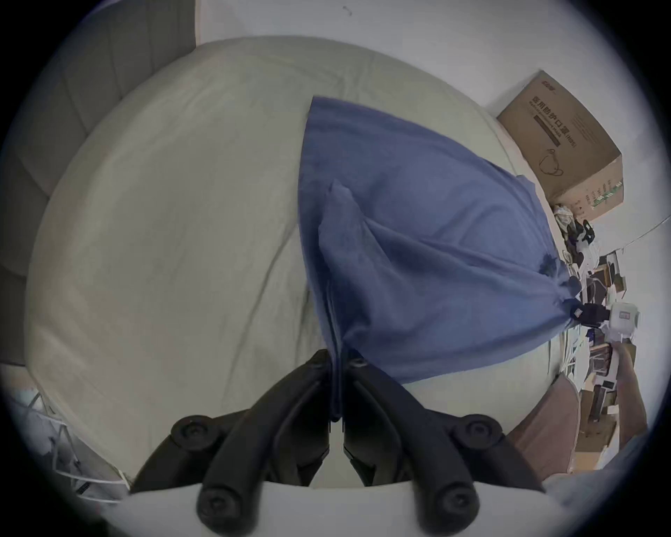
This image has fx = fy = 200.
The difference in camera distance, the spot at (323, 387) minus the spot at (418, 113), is -20.6 cm.
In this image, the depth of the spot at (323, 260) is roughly 15.6 cm.
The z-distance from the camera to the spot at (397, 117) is 23.4 cm.
